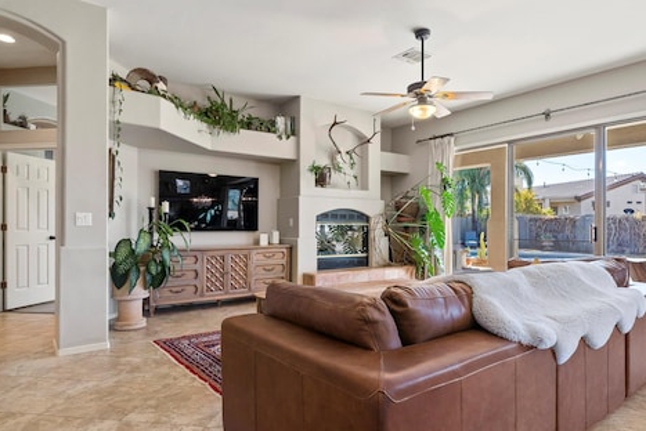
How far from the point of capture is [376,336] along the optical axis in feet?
4.32

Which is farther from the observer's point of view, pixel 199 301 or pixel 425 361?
pixel 199 301

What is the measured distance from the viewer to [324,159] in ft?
19.6

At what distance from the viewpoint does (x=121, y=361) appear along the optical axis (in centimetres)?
307

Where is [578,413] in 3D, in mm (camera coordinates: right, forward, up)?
(1187, 1793, -921)

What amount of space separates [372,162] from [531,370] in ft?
16.6

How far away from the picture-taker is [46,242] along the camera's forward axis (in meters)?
5.30

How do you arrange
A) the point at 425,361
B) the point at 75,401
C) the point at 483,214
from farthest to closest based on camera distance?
the point at 483,214 → the point at 75,401 → the point at 425,361

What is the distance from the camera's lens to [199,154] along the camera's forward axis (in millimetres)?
5338

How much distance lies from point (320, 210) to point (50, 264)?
142 inches

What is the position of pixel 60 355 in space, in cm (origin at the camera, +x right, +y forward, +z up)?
(-203, 316, -109)

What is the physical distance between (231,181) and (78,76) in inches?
98.7

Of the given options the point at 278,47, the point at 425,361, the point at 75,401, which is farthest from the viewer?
the point at 278,47

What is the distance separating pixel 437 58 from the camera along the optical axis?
4285 mm

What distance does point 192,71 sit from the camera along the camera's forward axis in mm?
4778

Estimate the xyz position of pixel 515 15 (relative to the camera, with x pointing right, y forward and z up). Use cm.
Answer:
(163, 340, 168)

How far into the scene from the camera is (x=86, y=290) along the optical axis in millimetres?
3274

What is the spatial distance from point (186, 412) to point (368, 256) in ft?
14.4

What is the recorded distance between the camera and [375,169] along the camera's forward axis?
638cm

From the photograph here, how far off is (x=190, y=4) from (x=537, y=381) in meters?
3.53

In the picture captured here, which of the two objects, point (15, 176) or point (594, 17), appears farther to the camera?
point (15, 176)

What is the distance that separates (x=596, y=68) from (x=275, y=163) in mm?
4151

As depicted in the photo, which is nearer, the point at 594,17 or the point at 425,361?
the point at 425,361
